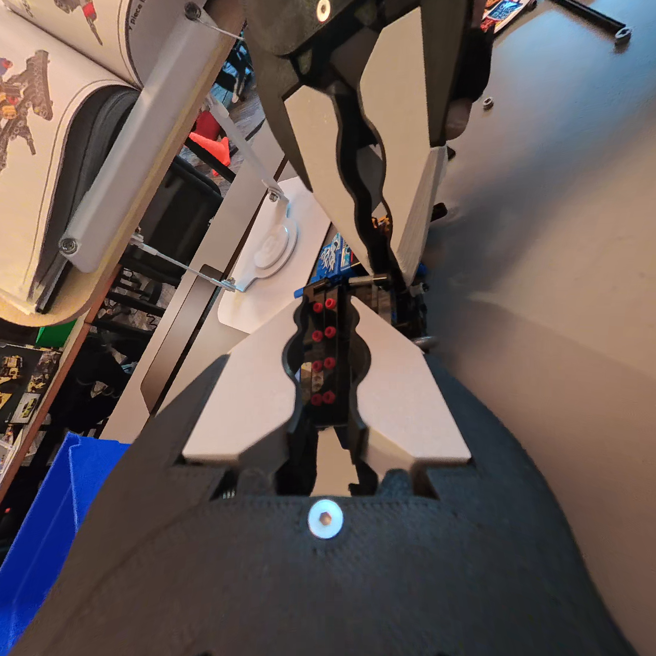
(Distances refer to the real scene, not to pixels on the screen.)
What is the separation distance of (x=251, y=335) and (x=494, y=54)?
33.1cm

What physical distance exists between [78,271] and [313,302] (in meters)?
0.200

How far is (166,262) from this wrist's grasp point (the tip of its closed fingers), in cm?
138.8

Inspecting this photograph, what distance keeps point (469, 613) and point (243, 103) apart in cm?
439.0

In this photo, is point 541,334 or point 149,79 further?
point 149,79

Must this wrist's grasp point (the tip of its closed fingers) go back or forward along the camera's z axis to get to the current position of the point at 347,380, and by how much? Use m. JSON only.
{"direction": "back", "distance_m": 0.027}

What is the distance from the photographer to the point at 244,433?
0.223 feet

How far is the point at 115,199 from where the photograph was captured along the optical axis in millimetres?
204

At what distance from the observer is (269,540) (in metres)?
0.047

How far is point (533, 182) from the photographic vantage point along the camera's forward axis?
0.611 ft

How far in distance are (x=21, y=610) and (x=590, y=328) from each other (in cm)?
60.6

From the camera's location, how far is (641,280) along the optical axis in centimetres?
13.8

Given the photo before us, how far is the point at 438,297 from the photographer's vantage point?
202 mm

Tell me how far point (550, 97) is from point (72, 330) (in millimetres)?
2046

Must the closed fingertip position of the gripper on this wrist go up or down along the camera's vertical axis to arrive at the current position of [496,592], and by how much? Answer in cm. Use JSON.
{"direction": "down", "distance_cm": 5.5}

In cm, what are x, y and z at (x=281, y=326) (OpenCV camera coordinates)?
(-1.8, 0.0, 10.8)

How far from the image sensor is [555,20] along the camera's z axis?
0.709ft

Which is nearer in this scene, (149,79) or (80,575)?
(80,575)

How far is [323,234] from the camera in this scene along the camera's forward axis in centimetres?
30.6

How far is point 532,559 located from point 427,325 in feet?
0.534

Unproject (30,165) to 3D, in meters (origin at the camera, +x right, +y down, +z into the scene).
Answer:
(-0.189, -0.103, 0.175)

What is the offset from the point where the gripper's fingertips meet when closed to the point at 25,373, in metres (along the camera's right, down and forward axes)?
(-1.491, 0.240, 1.203)

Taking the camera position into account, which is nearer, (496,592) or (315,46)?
(496,592)

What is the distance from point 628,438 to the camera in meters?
0.124

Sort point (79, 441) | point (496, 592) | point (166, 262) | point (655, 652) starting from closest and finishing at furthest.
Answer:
point (496, 592), point (655, 652), point (79, 441), point (166, 262)

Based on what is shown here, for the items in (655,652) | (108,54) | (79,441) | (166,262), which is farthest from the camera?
(166,262)

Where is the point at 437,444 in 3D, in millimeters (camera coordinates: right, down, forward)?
(26, 28, 66)
